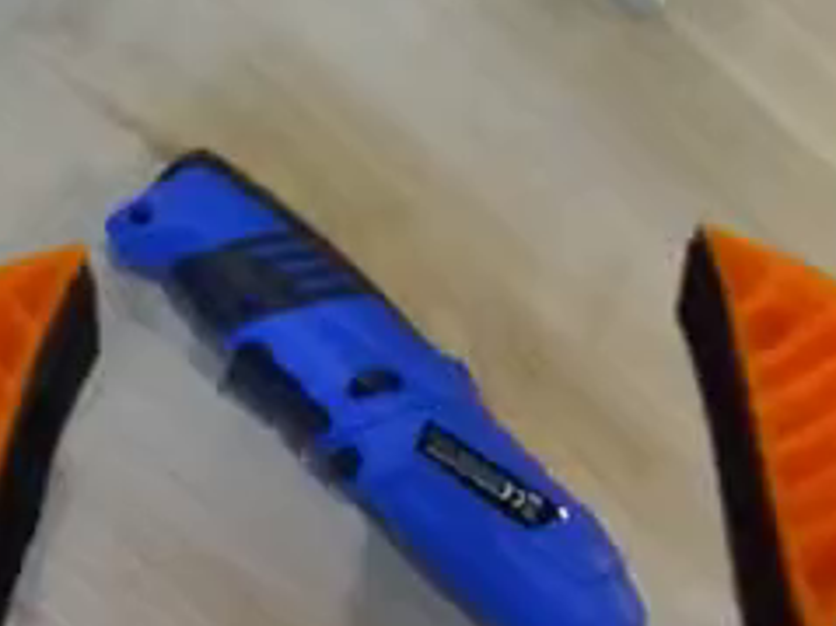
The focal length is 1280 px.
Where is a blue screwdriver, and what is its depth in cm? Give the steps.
Pixel: (383, 417)
Endpoints: (344, 497), (466, 367)
Span in pixels = sqrt((466 - 344)^2 + (497 - 367)^2) = 178 px
Actual span ≈ 5.4 cm
Distance = focal length * actual span / span in pixels = 1280 * 5.4 / 178 = 38.8 cm
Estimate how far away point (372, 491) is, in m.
0.372
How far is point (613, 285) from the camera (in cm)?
46.4
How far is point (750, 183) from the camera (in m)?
0.502
